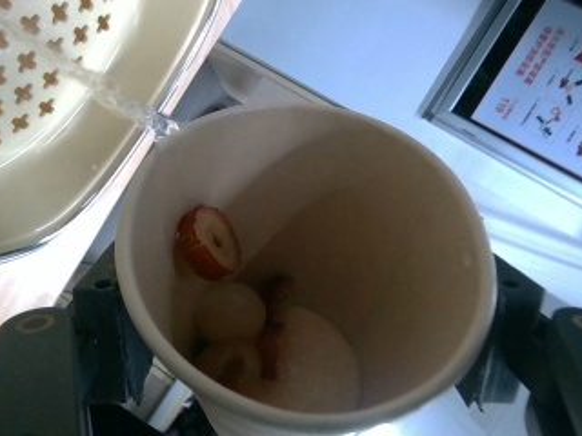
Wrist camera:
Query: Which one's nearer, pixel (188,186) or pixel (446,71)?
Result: pixel (188,186)
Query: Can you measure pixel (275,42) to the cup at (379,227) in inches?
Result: 60.2
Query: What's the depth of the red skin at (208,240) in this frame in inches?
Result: 4.2
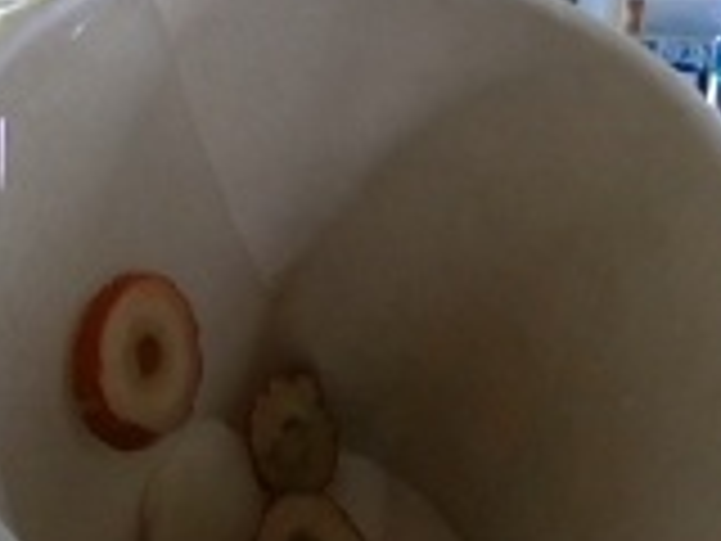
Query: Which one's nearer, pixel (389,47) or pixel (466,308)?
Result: pixel (389,47)
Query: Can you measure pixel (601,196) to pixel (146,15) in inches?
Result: 1.8
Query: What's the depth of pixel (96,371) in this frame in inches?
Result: 4.2
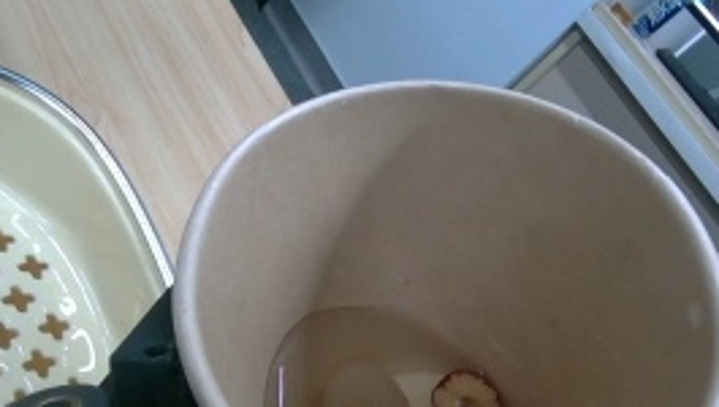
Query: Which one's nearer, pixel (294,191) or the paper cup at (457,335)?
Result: pixel (294,191)
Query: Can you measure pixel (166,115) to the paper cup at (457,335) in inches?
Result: 12.2
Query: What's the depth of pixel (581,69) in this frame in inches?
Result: 53.4
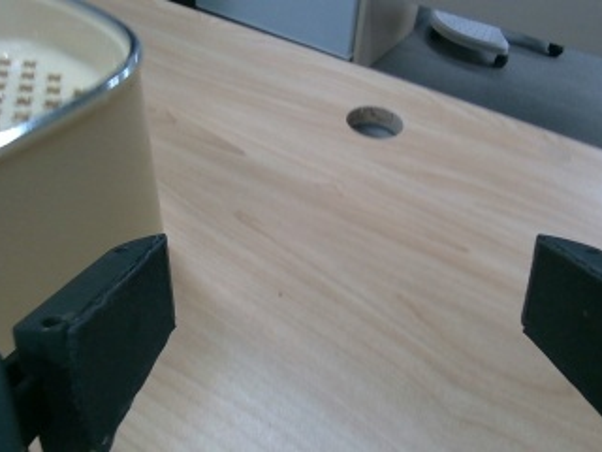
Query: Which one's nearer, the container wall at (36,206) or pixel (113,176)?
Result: container wall at (36,206)
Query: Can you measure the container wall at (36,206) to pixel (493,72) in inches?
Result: 75.1
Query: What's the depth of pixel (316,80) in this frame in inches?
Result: 15.7
